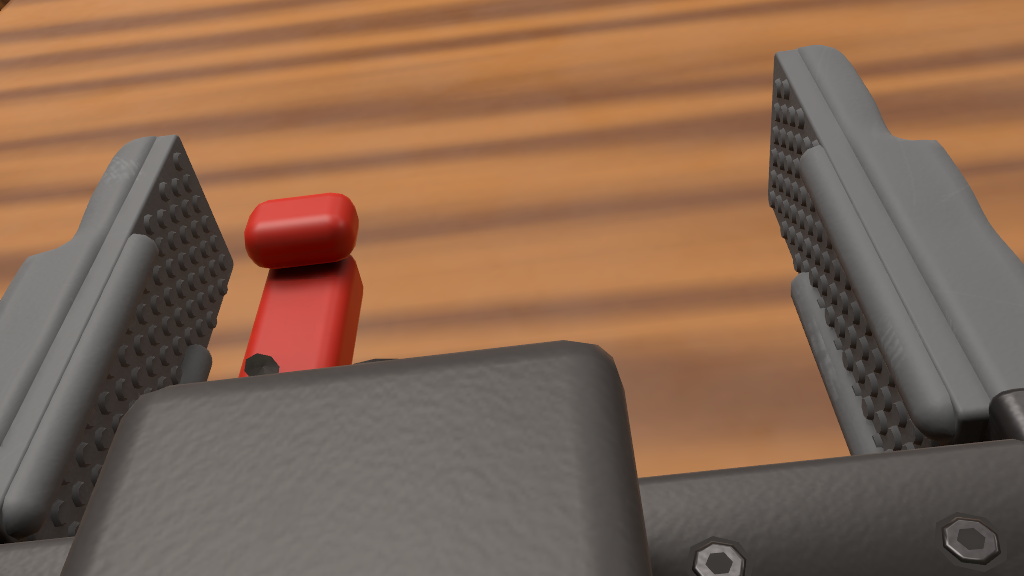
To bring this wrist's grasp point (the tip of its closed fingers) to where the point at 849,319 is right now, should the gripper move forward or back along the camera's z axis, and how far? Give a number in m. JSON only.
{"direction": "back", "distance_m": 0.036}

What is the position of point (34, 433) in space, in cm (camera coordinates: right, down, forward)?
(-5.3, 1.6, 10.3)

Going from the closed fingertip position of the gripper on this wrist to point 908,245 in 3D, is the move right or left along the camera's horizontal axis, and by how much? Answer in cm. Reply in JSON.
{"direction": "right", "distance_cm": 5.0}

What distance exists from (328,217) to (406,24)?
0.336 meters

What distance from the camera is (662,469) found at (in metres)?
0.256

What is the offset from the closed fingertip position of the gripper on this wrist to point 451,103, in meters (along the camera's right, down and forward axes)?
(-0.023, -0.065, 0.275)

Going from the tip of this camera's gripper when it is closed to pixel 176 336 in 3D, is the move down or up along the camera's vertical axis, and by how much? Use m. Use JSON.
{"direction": "down", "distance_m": 0.028}

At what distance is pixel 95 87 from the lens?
498mm

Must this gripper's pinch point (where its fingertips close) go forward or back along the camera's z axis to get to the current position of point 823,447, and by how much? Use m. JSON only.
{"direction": "forward", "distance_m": 0.098}

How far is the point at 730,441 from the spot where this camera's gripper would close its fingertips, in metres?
0.138

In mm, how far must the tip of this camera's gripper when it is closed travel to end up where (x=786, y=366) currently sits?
156

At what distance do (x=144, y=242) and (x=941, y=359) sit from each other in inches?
4.02

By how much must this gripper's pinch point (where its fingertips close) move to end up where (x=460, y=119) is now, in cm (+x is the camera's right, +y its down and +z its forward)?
(-1.8, -5.5, 26.3)

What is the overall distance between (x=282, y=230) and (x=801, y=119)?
11.1 cm

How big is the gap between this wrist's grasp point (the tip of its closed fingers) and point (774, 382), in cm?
15.2

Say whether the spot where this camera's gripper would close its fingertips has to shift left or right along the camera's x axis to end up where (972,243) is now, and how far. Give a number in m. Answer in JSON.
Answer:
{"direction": "right", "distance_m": 0.056}

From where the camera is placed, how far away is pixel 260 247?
19.7cm

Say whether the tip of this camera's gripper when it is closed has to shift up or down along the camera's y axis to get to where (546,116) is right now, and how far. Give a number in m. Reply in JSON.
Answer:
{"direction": "up", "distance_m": 0.055}

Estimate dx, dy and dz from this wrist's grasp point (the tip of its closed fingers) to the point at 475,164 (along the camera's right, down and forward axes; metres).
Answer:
(-0.010, -0.031, 0.232)

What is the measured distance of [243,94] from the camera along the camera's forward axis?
46.8cm
